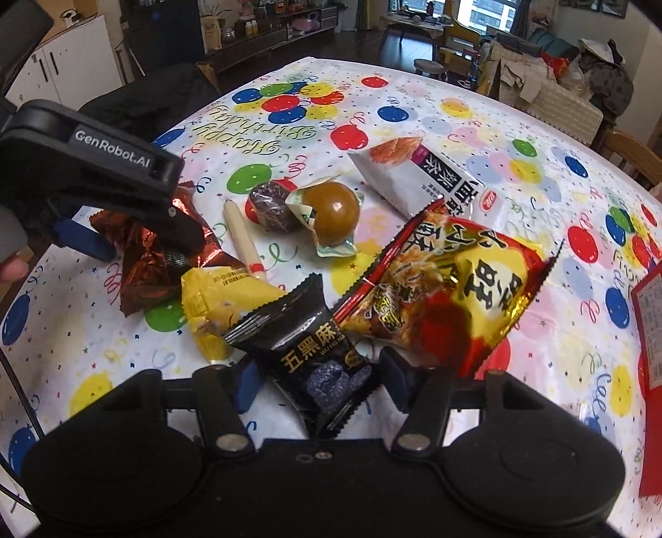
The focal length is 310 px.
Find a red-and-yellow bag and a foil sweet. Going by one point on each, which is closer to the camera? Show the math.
Red-and-yellow bag: at (446, 289), depth ≈ 13.2 cm
Foil sweet: at (271, 207), depth ≈ 19.5 cm
Depths: 13.2 < 19.5
Answer: red-and-yellow bag
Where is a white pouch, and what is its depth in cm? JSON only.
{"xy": [418, 177], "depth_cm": 20.6}
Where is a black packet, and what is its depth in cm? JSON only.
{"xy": [310, 351], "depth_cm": 12.4}
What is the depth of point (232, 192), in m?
0.240
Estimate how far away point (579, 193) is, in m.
0.268
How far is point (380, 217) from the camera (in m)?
0.225
